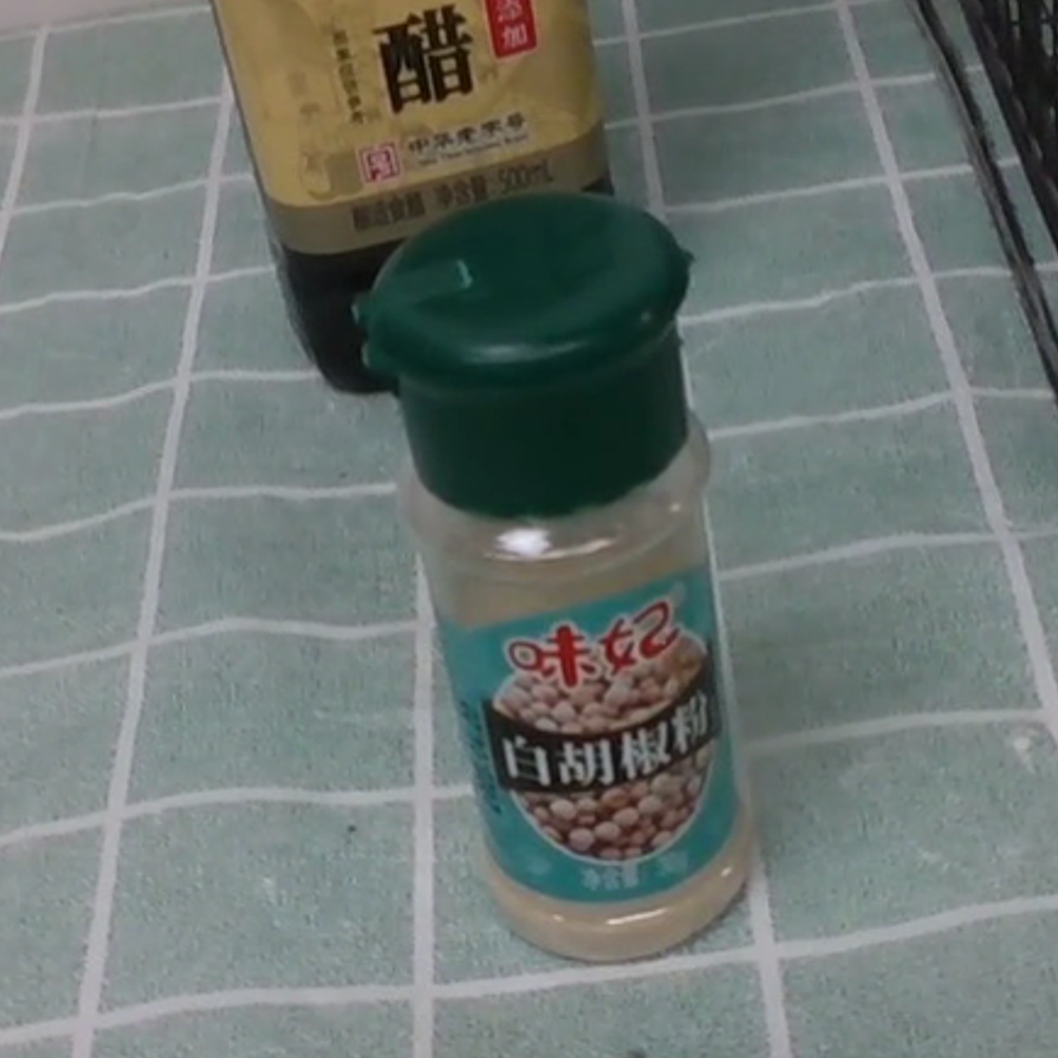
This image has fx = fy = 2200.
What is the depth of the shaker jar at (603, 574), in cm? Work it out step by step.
Actual size ≈ 3.5 cm
Edge pixels: (430, 593), (711, 563)
Size in the image = √((711 - 430)² + (593 - 563)²) = 283 px
Depth = focal length · actual size / size in the image = 2200 · 3.5 / 283 = 27.2 cm
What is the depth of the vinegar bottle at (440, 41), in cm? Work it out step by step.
Actual size ≈ 6.4 cm
Edge pixels: (232, 94), (589, 4)
Size in the image = √((589 - 232)² + (94 - 4)²) = 368 px
Depth = focal length · actual size / size in the image = 2200 · 6.4 / 368 = 38.3 cm
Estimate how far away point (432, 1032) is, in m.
0.302
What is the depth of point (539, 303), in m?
0.247
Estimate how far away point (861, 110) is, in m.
0.470
